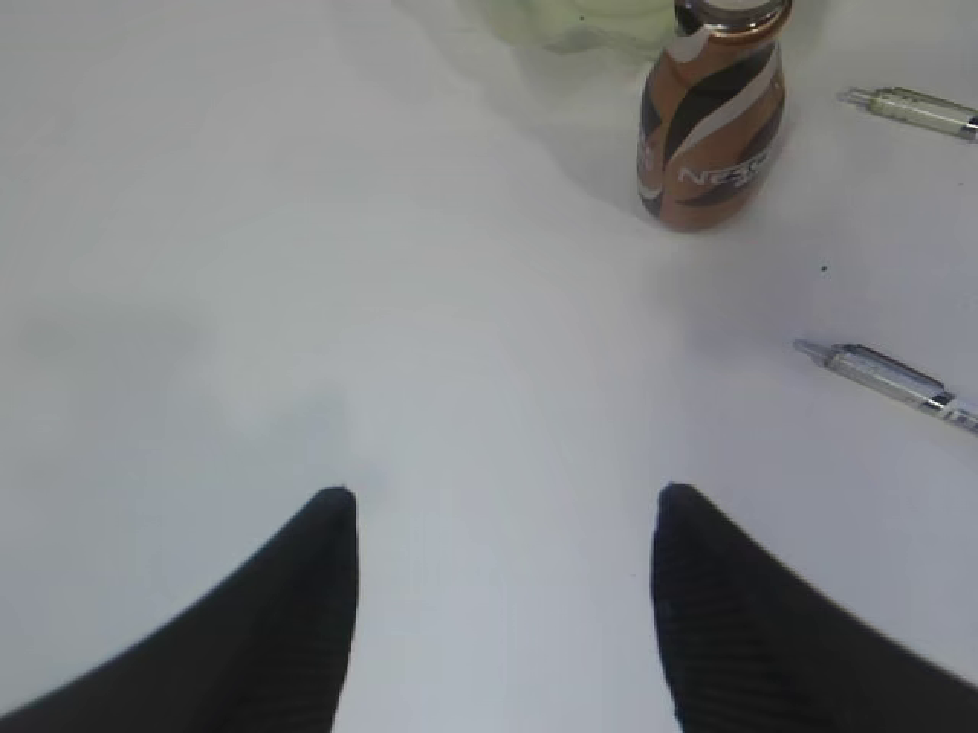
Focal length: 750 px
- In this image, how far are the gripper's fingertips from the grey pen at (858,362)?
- 10.6 inches
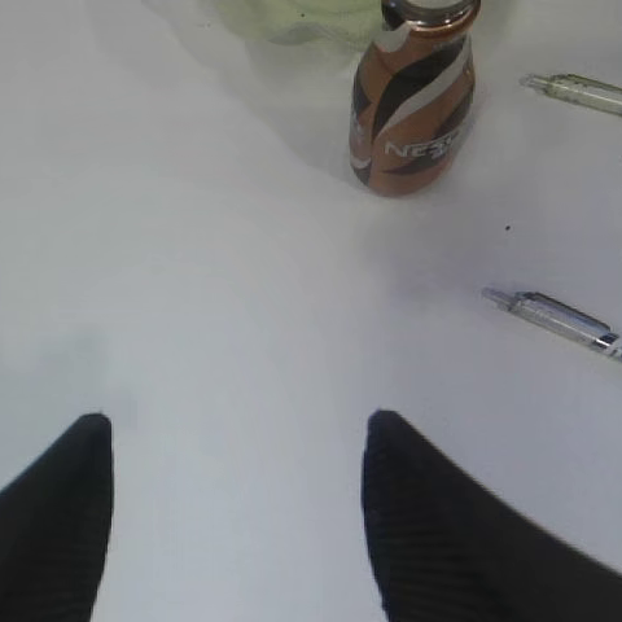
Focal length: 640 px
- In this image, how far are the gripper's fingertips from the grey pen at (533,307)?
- 10.6 inches
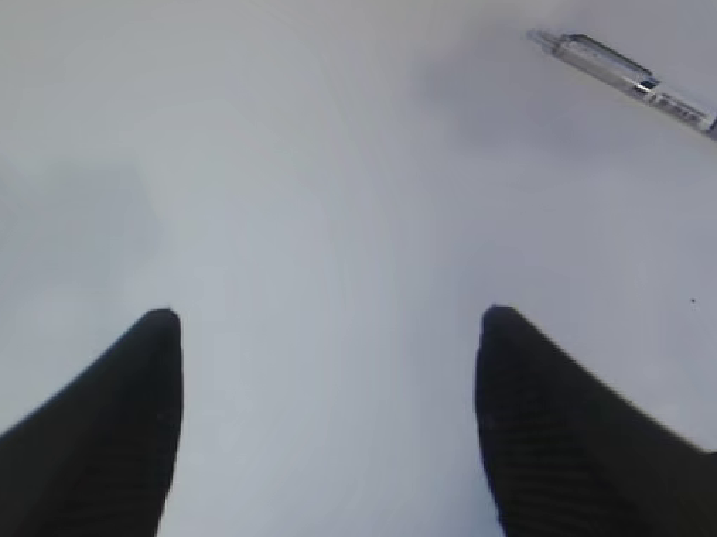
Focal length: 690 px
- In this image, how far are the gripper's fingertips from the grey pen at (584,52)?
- 11.0 inches
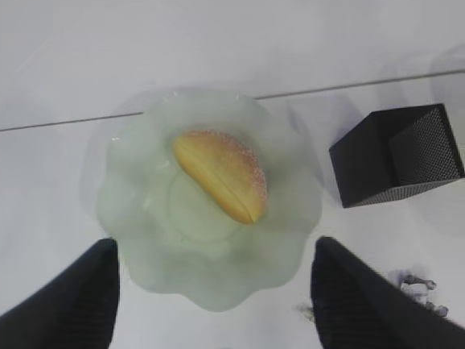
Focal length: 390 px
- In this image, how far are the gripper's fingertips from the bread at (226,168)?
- 10.8 inches
